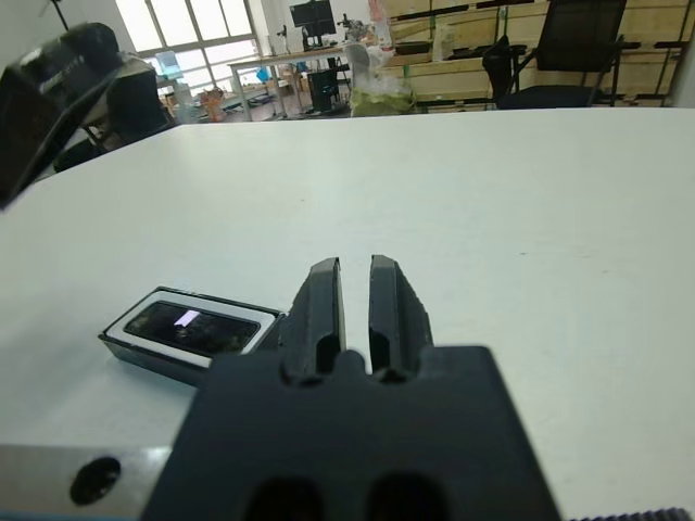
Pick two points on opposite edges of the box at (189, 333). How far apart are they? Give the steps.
Real size ≈ 5.6 cm
Edges: (179, 380), (198, 295)
Size in the image = √((198 - 179)² + (380 - 295)²) = 87 px
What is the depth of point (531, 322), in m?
0.185
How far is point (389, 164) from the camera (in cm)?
43.1
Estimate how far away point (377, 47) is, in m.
2.580
